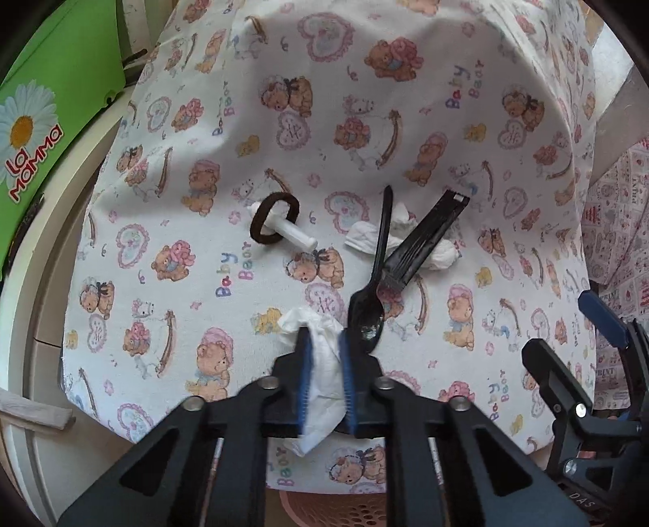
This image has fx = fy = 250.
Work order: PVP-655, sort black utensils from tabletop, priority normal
Q: Does the camera see the spot at (x=445, y=80) at a greater distance than the spot at (x=493, y=393)? Answer yes or no.
A: no
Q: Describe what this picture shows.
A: A black gripper with blue-lined jaws reaches over a teddy-bear-print cloth holding a black spoon, another black utensil, crumpled white material and a white stick with something black around it.
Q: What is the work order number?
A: PVP-655
Q: is the spot at (x=281, y=418) behind the spot at (x=327, y=401) depth-wise
Answer yes or no.
A: no
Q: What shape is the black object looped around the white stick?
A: A round ring
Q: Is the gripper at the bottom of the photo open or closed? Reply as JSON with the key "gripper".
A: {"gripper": "open"}
Q: How far off is the black spoon at (x=371, y=300) from whoever took this picture? Roughly is fine.
A: 14 cm
Q: Estimate how far from the lens the table at (x=467, y=122) is. Roughly is fine.
A: 12 cm
